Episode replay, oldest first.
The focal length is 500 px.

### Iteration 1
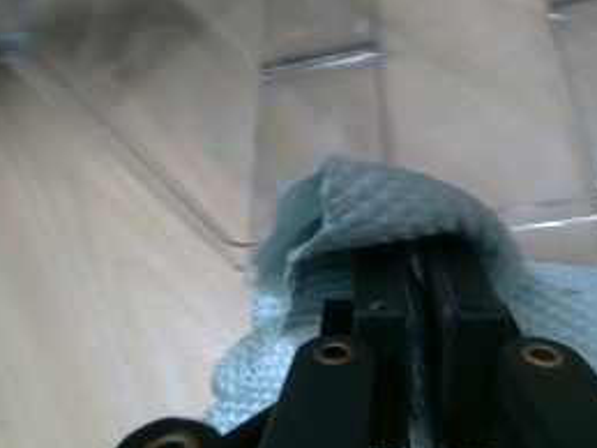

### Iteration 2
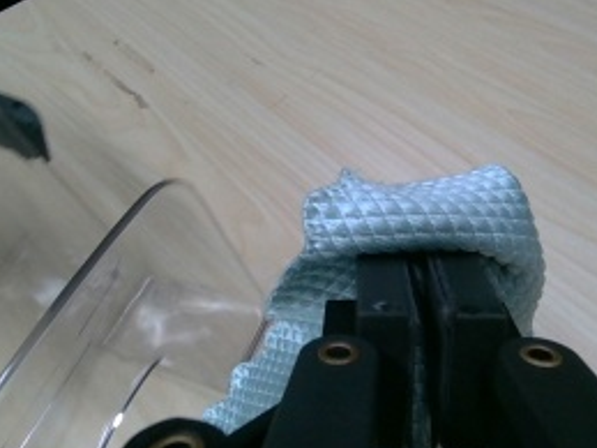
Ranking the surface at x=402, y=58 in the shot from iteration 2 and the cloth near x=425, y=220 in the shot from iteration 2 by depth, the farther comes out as the surface at x=402, y=58 in the shot from iteration 2.
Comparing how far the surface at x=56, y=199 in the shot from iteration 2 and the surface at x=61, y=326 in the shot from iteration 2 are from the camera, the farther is the surface at x=56, y=199 in the shot from iteration 2.
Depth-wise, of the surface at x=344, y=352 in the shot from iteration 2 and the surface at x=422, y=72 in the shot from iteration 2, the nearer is the surface at x=344, y=352 in the shot from iteration 2.
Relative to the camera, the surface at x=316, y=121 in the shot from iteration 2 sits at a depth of three hundred thirty-one millimetres.
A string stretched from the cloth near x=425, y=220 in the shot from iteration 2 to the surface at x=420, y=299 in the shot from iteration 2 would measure fifteen millimetres.
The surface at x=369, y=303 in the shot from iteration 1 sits seventy-eight millimetres from the camera.
